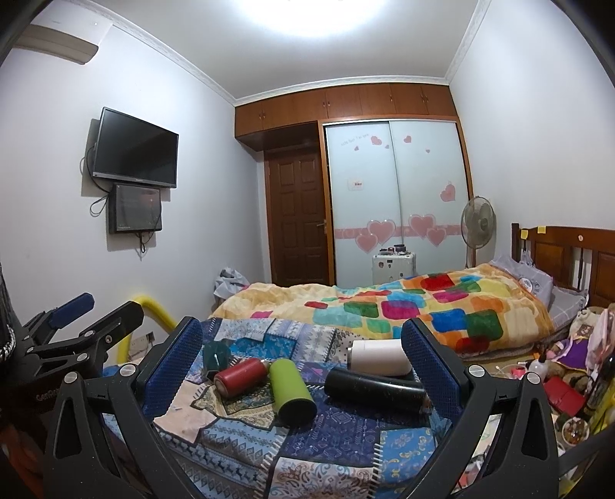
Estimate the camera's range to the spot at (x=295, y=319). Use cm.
83.7
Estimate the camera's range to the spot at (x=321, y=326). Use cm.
78.4
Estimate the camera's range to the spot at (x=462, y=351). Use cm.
64.5
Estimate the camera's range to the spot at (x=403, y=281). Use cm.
122.7
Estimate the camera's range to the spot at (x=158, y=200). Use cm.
134.0
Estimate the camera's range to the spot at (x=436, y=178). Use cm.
198.7
